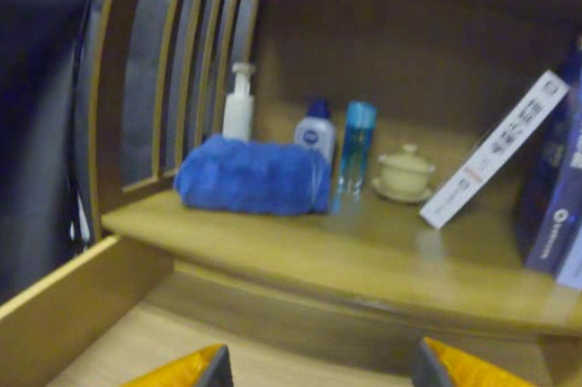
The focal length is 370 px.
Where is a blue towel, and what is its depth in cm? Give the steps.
Position in the image: (250, 178)
Endpoints: (179, 169), (329, 182)
Apparent size = √((329 − 179)² + (182 − 169)²) = 151 px
Physical size ≈ 16.0 cm
Distance from the camera = focal length × physical size / apparent size = 370 × 16.0 / 151 = 39.2 cm
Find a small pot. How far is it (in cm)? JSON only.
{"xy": [404, 178], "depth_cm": 46.9}
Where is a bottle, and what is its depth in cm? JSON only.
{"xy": [240, 99], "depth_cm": 49.9}
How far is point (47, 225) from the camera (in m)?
0.591
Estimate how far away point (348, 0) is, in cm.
49.8
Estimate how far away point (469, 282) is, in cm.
30.5
